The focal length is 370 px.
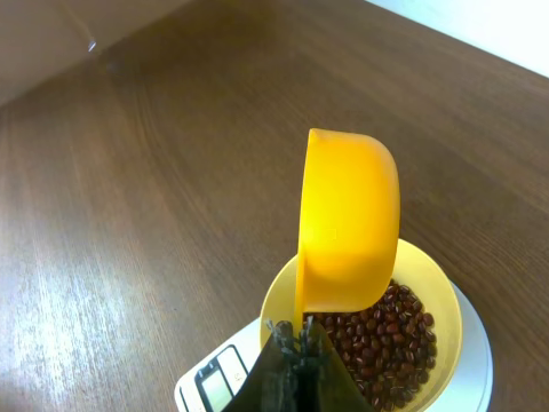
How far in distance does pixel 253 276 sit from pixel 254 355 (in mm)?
85

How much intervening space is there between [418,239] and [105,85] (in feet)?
2.039

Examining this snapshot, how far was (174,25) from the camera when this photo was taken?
2.514 ft

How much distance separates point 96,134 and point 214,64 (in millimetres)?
216

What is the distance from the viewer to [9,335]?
40.9 centimetres

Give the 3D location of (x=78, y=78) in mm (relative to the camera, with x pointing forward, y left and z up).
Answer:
(747, 378, 247)

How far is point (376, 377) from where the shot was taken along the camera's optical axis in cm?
22.8

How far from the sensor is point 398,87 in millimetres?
450

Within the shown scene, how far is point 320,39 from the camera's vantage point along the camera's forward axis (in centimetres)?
57.0

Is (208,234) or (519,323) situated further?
(208,234)

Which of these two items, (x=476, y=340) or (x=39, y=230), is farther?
(x=39, y=230)

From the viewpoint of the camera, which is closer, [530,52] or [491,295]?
[491,295]

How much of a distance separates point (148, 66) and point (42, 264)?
39.6 cm

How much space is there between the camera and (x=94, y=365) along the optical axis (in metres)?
0.354

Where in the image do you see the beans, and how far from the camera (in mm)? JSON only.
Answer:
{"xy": [382, 337], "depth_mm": 237}

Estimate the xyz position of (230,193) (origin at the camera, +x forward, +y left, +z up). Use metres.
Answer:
(0.430, 0.049, 0.014)

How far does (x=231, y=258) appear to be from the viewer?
0.376m

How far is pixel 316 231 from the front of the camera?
0.310ft
